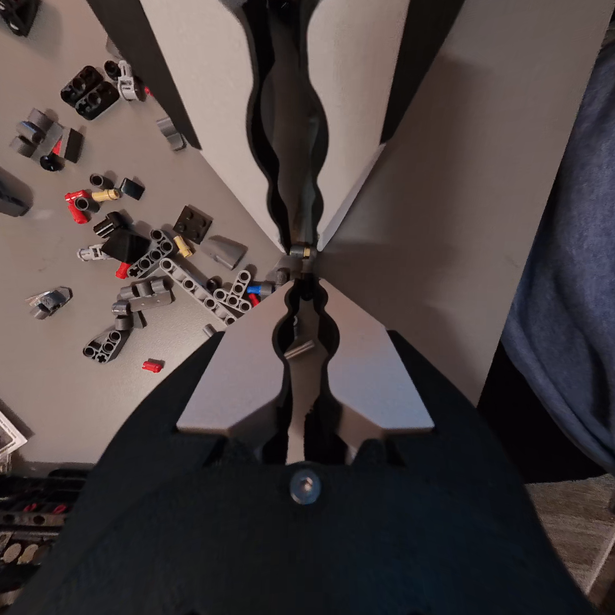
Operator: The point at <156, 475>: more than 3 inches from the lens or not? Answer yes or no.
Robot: no
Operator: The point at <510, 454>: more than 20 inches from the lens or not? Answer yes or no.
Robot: no
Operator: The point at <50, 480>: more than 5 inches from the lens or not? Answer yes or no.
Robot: yes
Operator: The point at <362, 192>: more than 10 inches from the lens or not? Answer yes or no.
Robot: no
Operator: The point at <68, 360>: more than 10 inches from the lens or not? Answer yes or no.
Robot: no
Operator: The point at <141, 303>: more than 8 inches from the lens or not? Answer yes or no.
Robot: no
